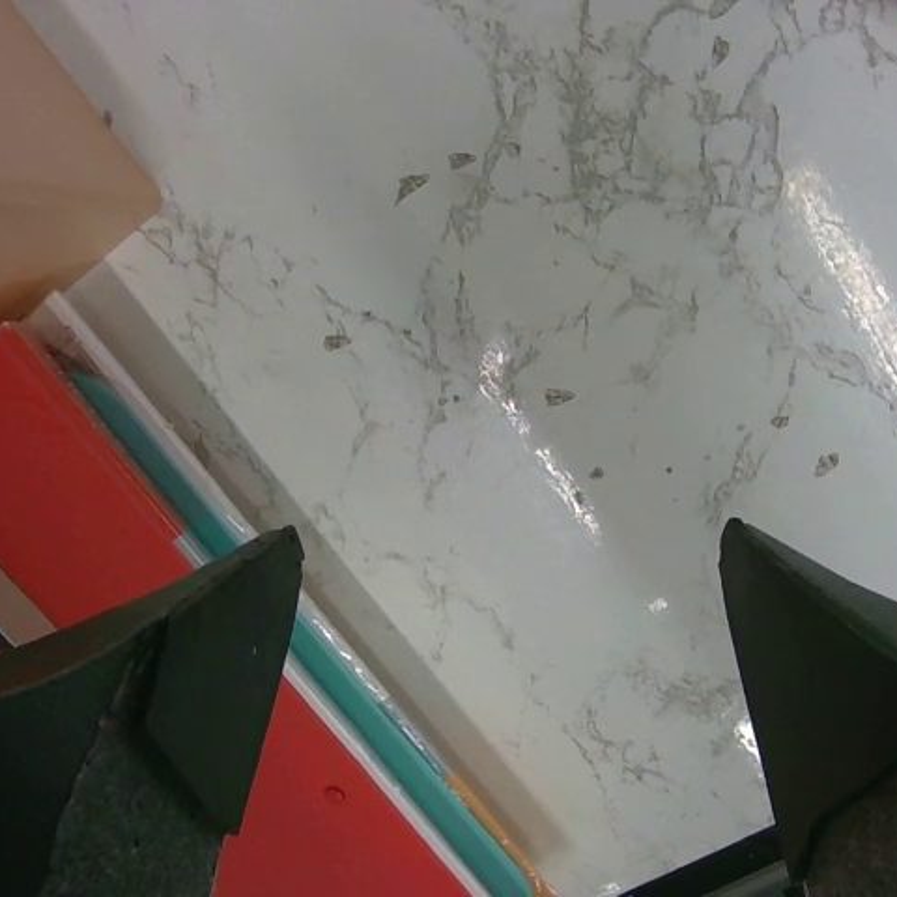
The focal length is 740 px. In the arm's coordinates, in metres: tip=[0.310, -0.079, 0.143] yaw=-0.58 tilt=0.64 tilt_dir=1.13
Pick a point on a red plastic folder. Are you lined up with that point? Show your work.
Red plastic folder: pixel (8, 449)
Where the gripper would land if lowered vertically: (546, 414)
Offset right in the picture: about -0.180 m
Offset up in the picture: about -0.004 m
Picture right, in the arm's axes = (cos(yaw), sin(yaw)) = (cos(-0.58), sin(-0.58)) = (0.836, -0.548)
Picture up, in the arm's axes = (-sin(yaw), cos(yaw)) = (0.548, 0.836)
Move = offset right * picture right + offset up * picture up = -0.180 * (0.836, -0.548) + (-0.004) * (0.548, 0.836) = (-0.153, 0.095) m
New position = tip + move = (0.310, -0.079) + (-0.153, 0.095) = (0.157, 0.016) m
Length of the move = sqrt((-0.153)^2 + 0.095^2) = 0.180 m
Lined up (within 0.02 m)? 0.180 >= 0.02, so no
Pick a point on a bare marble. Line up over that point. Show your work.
Bare marble: pixel (548, 288)
Where the gripper would land if lowered vertically: (546, 414)
Offset right in the picture: about 0.001 m
Offset up in the picture: about 0.046 m
Picture right, in the arm's axes = (cos(yaw), sin(yaw)) = (cos(-0.58), sin(-0.58)) = (0.836, -0.548)
Picture up, in the arm's axes = (-sin(yaw), cos(yaw)) = (0.548, 0.836)
Move = offset right * picture right + offset up * picture up = 0.001 * (0.836, -0.548) + 0.046 * (0.548, 0.836) = (0.026, 0.038) m
New position = tip + move = (0.310, -0.079) + (0.026, 0.038) = (0.336, -0.041) m
Length of the move = sqrt(0.026^2 + 0.038^2) = 0.046 m
Lined up before moving (within 0.02 m)? 0.046 >= 0.02, so no
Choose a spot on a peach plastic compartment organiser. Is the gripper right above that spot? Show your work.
Peach plastic compartment organiser: pixel (25, 187)
Where the gripper would land if lowered vertically: (546, 414)
Offset right in the picture: about -0.136 m
Offset up in the picture: about 0.077 m
Picture right, in the arm's axes = (cos(yaw), sin(yaw)) = (cos(-0.58), sin(-0.58)) = (0.836, -0.548)
Picture up, in the arm's axes = (-sin(yaw), cos(yaw)) = (0.548, 0.836)
Move = offset right * picture right + offset up * picture up = -0.136 * (0.836, -0.548) + 0.077 * (0.548, 0.836) = (-0.072, 0.139) m
New position = tip + move = (0.310, -0.079) + (-0.072, 0.139) = (0.238, 0.060) m
Length of the move = sqrt((-0.072)^2 + 0.139^2) = 0.157 m
Lined up (within 0.02 m)? 0.157 >= 0.02, so no
